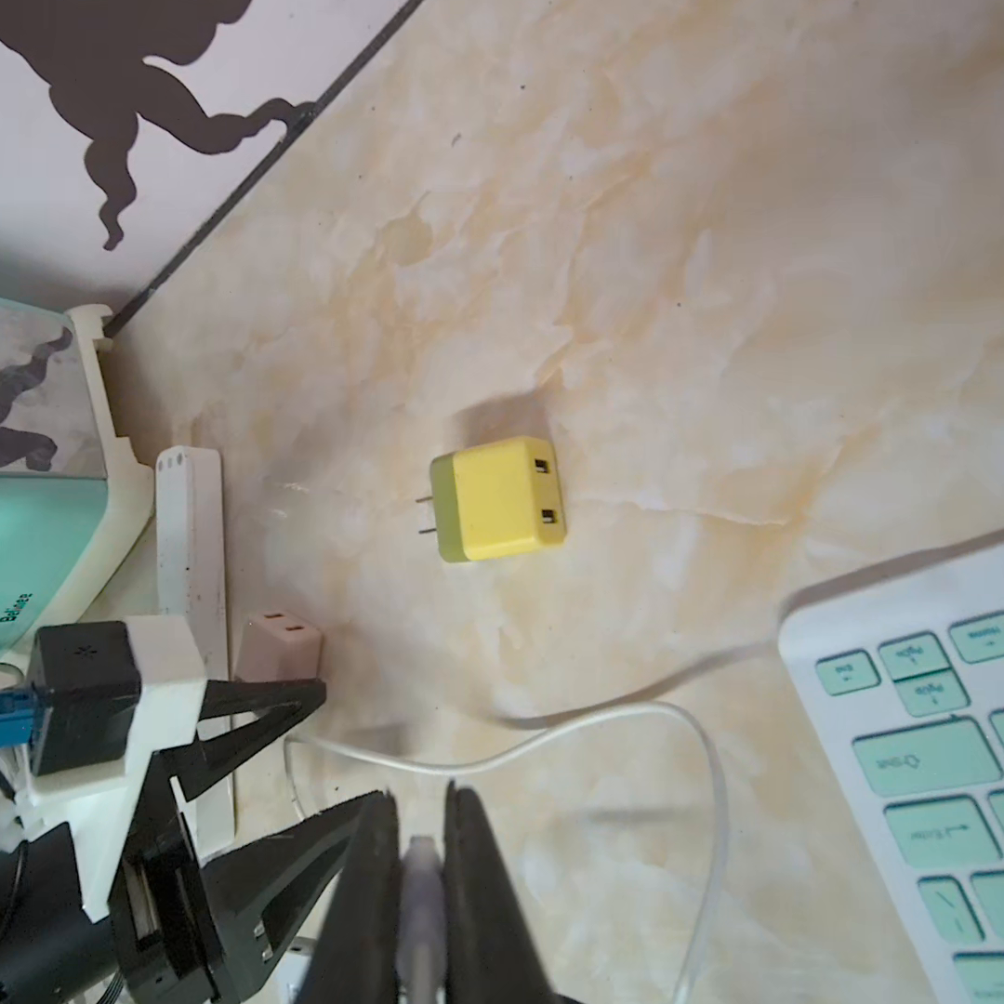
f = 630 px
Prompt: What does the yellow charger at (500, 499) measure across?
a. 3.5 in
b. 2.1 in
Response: b

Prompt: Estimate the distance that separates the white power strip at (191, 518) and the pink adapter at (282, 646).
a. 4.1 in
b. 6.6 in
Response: a

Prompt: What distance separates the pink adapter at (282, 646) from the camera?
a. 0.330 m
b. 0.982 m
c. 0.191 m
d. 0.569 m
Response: a

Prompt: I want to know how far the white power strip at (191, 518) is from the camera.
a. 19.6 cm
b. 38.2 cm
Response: b

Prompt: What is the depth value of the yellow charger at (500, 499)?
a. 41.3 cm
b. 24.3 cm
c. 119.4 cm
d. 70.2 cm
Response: b

